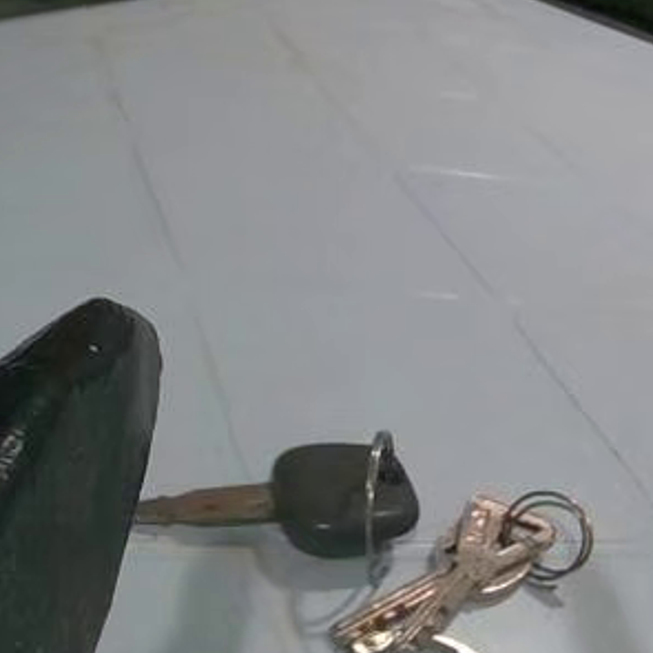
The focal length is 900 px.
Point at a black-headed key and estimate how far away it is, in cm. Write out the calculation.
Location: (313, 494)
Edges: (190, 524), (411, 487)
Span in pixels = √((411 - 190)² + (524 - 487)²) = 224 px
Real span ≈ 5.2 cm
Depth = focal length · real span / span in pixels = 900 · 5.2 / 224 = 20.9 cm
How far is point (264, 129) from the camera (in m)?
0.418
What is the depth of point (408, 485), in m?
0.216
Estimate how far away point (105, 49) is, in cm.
45.6
